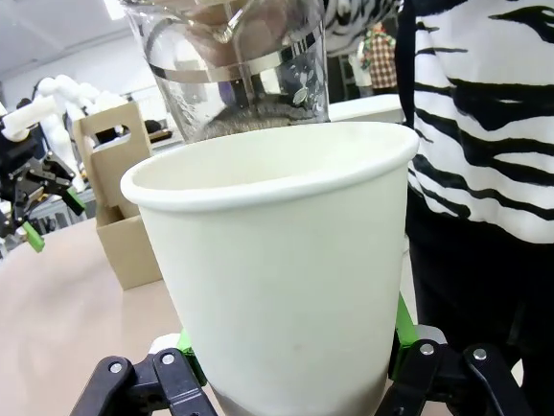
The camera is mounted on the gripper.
> Can you tell me whether the spot at (129, 107) or the spot at (41, 345) is closer to the camera? Tell me briefly.
It looks like the spot at (41, 345) is nearer.
> Compute the depth of the spot at (57, 378) in camera coordinates. Tell me briefly.
That's 0.267 meters.
> Please identify which of the spot at (39, 93) and the spot at (90, 74) is nearest the camera. Tell me briefly.
The spot at (39, 93) is nearer.
> What's the camera's distance to the spot at (116, 346)? Tell me briefly.
It's roughly 0.309 meters from the lens.
